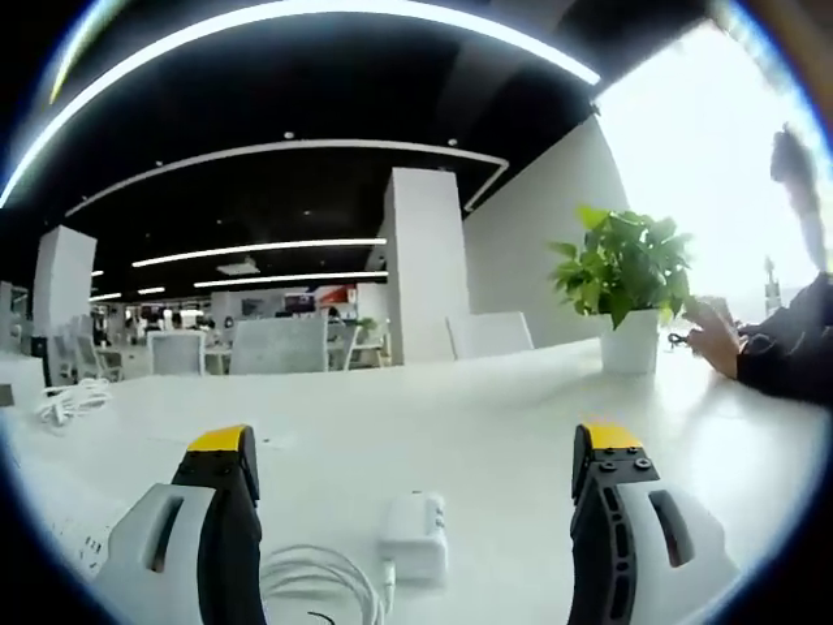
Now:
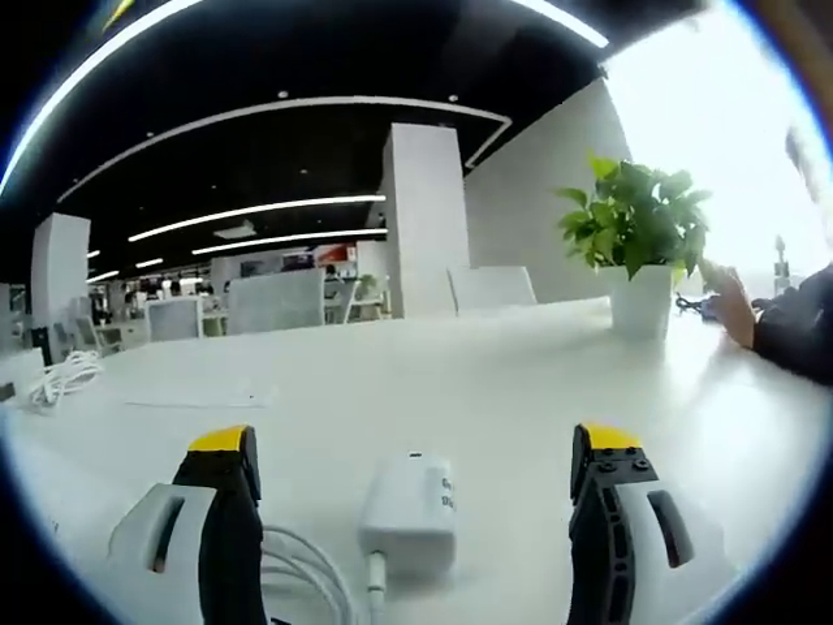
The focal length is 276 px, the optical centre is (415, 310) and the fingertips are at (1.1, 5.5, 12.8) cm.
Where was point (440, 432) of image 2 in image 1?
[439, 472]
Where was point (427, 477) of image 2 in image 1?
[427, 504]
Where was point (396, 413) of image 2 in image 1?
[399, 456]
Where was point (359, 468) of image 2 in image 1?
[369, 500]
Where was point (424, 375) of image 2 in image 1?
[425, 423]
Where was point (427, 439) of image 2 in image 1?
[426, 478]
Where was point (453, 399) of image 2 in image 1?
[450, 444]
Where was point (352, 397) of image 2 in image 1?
[359, 442]
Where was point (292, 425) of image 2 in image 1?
[306, 465]
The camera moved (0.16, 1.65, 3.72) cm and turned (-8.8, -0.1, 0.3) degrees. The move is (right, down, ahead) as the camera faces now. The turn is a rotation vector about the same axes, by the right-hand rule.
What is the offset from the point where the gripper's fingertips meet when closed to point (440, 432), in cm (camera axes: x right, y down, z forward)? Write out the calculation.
Match in image 1: (439, 472)
Lens distortion: too large to triangulate
Estimated depth ~ 19.6 cm
Right of the camera ~ 2.0 cm
Down from the camera ~ 9.4 cm
Offset = (right, down, depth) - fingertips = (2.0, 9.4, 19.6) - (1.1, 5.5, 12.8) = (0.9, 3.9, 6.8) cm
Between the fingers? no
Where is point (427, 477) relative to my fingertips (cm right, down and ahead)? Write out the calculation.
Match in image 1: (427, 504)
Lens distortion: too large to triangulate
Estimated depth ~ 9.6 cm
Right of the camera ~ 0.5 cm
Down from the camera ~ 6.7 cm
Offset = (right, down, depth) - fingertips = (0.5, 6.7, 9.6) - (1.1, 5.5, 12.8) = (-0.6, 1.2, -3.2) cm
Between the fingers? maybe
